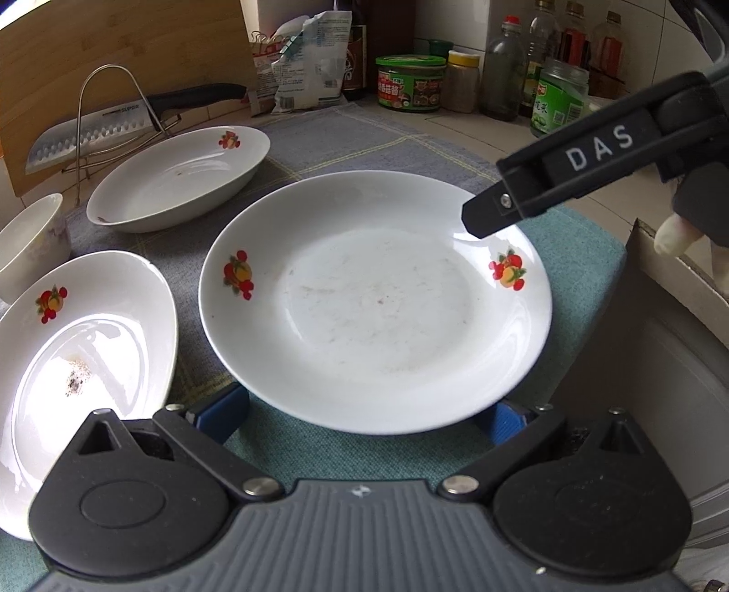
Is a round plate in the frame? Answer: yes
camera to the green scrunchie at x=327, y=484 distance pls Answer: No green scrunchie in view, so I can't say.
